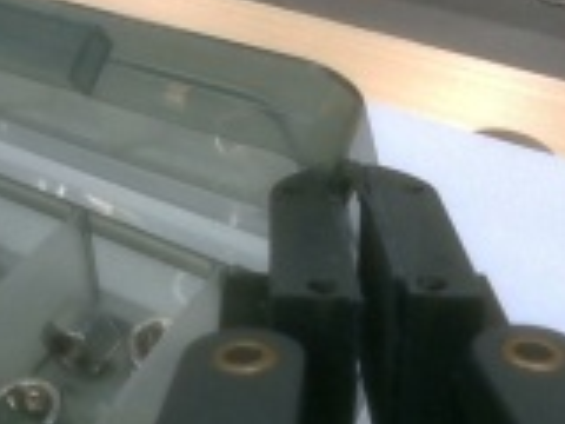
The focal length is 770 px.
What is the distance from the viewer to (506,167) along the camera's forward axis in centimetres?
32.1

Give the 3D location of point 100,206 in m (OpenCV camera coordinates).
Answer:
(-0.055, -0.002, 0.231)

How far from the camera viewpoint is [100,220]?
0.232m

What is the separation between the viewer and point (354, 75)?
0.405 metres

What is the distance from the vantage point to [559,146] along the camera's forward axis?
0.369 m

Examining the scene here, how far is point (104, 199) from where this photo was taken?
230 mm

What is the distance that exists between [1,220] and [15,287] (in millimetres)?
52

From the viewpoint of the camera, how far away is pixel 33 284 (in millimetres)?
221

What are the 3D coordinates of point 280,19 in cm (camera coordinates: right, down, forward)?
(-0.1, -11.3, 44.5)

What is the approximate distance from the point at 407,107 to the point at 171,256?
0.196 meters

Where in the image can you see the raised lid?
(58, 90)

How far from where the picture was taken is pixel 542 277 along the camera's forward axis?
27.6 centimetres

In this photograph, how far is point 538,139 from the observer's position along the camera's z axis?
0.373m
